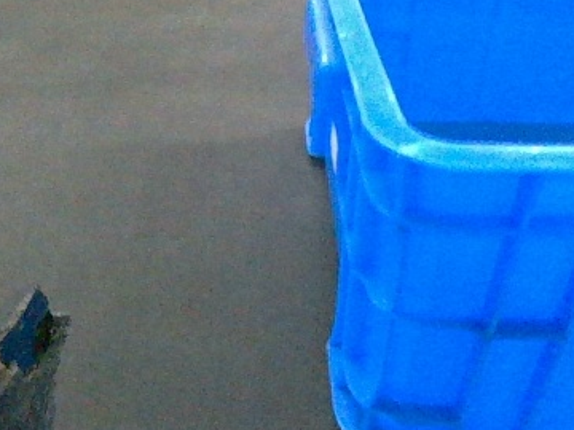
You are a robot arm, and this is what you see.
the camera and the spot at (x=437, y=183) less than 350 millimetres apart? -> Yes
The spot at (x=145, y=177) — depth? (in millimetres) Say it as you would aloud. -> Four hundred ninety millimetres
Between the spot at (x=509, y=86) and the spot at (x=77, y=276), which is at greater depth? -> The spot at (x=509, y=86)
